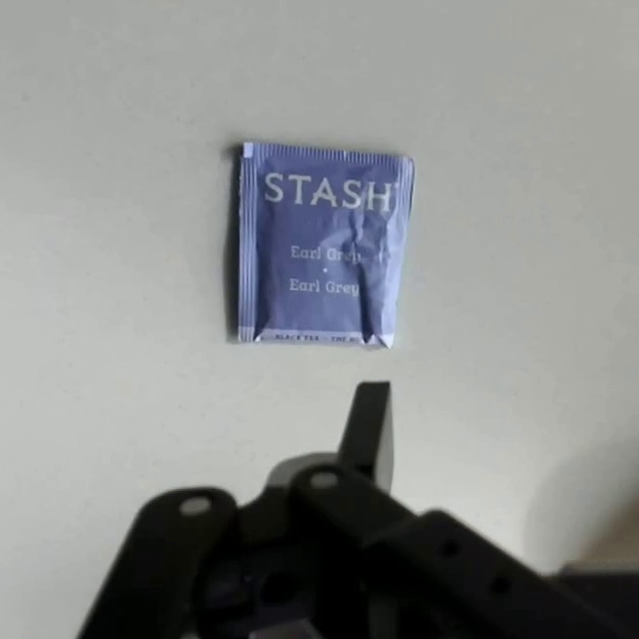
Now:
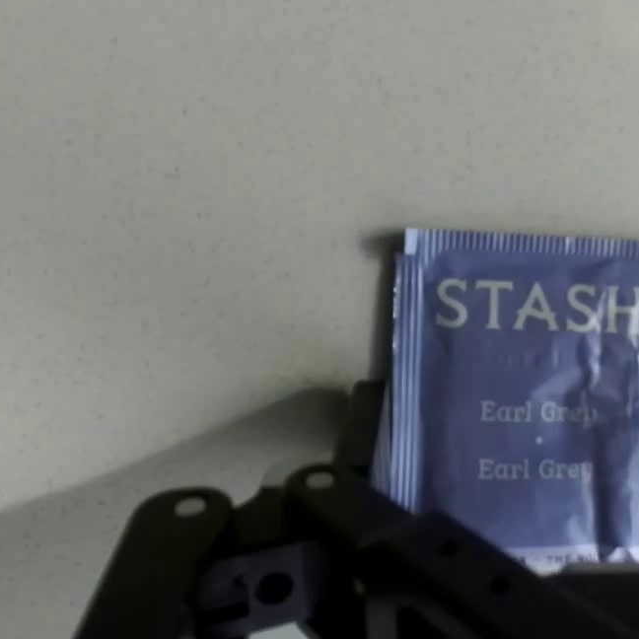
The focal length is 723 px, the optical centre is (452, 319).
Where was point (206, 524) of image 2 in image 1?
on the gripper
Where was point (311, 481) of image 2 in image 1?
on the gripper
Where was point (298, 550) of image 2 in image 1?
on the gripper
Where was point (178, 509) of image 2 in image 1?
on the gripper
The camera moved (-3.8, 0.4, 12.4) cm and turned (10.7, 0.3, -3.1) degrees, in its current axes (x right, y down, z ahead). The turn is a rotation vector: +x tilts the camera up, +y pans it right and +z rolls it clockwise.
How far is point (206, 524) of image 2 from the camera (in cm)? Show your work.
Match in image 1: it moves with the camera, so can't triangulate
Estimated depth ≈ 10.3 cm
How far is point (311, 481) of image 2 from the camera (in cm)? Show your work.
Match in image 1: it moves with the camera, so can't triangulate
Estimated depth ≈ 11.4 cm
